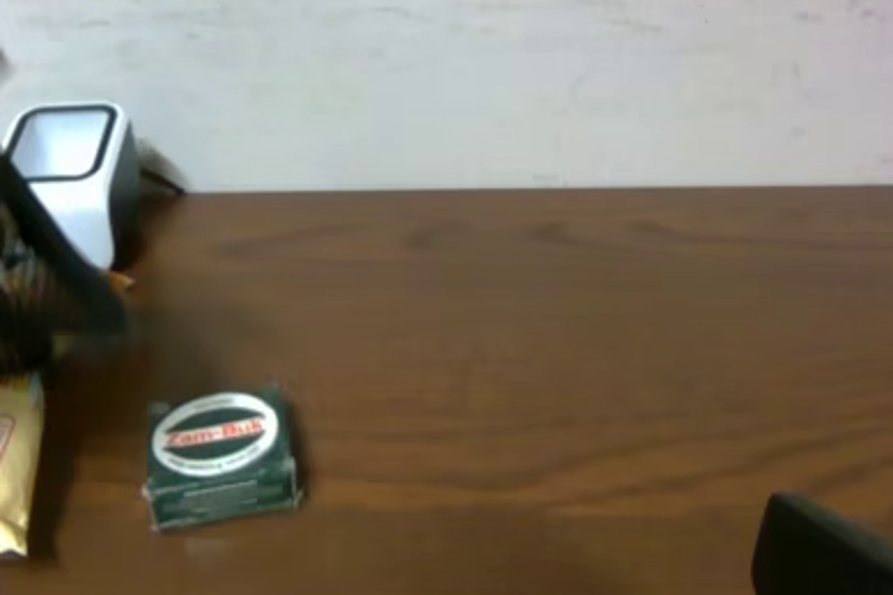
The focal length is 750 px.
Width across the round label near x=216, y=433, please. Use inches. Roughly is fine. Write numbers in words.
=> two inches
From the camera, how far is the round label near x=216, y=433 in inches? Roughly is fine. Write numbers in words.
=> thirteen inches
